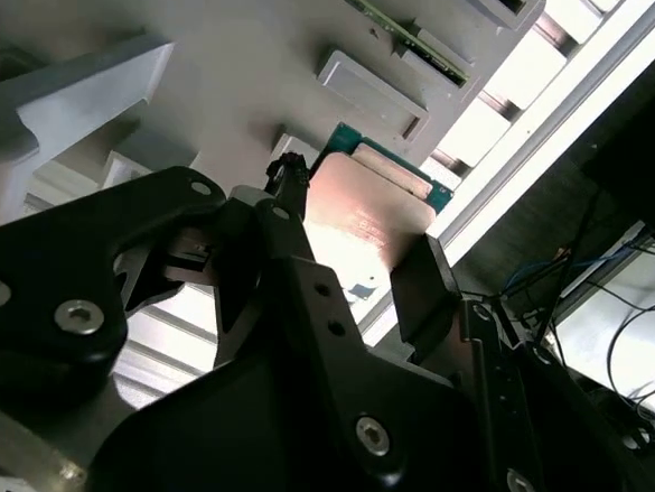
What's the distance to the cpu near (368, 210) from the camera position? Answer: about 5.8 inches
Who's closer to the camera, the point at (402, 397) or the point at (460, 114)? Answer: the point at (402, 397)
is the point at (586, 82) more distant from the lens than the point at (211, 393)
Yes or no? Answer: yes
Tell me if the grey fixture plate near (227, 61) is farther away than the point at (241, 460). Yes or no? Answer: yes
